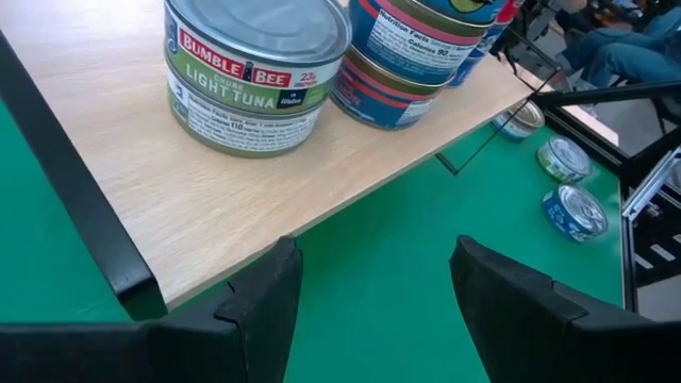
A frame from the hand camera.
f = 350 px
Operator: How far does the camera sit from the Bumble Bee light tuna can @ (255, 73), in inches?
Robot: Around 4.6 in.
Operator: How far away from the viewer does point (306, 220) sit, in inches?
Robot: Around 5.9 in.
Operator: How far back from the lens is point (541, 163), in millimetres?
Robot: Around 576 mm.
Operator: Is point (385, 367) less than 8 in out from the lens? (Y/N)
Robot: N.
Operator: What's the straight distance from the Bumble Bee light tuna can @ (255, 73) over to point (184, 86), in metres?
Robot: Around 0.029 m.
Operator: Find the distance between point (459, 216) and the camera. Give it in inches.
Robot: Around 17.5 in.
